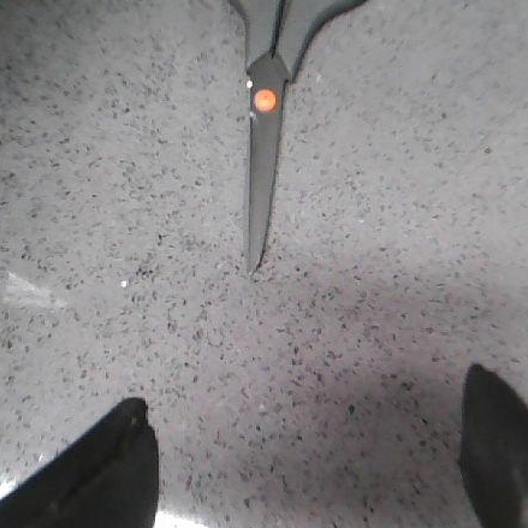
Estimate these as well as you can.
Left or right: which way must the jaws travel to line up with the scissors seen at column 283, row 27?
Left
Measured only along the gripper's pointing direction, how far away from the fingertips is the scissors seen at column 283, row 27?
20.9 cm
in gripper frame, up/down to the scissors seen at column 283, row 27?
8.2 cm up
